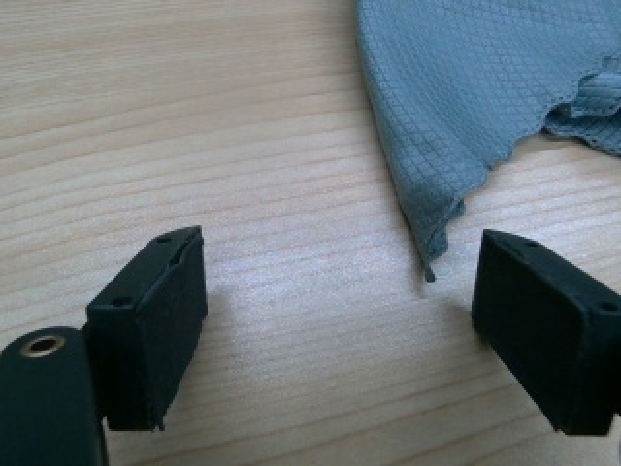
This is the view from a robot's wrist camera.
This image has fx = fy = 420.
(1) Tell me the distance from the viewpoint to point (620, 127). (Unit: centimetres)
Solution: Approximately 13.6 centimetres.
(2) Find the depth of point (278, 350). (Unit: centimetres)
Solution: Approximately 9.9 centimetres.
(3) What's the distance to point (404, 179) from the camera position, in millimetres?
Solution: Approximately 112 millimetres.
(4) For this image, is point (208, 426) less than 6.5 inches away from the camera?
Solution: Yes.
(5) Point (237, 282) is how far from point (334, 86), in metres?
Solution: Approximately 0.078 metres.
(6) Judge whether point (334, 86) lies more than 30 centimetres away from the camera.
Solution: No.
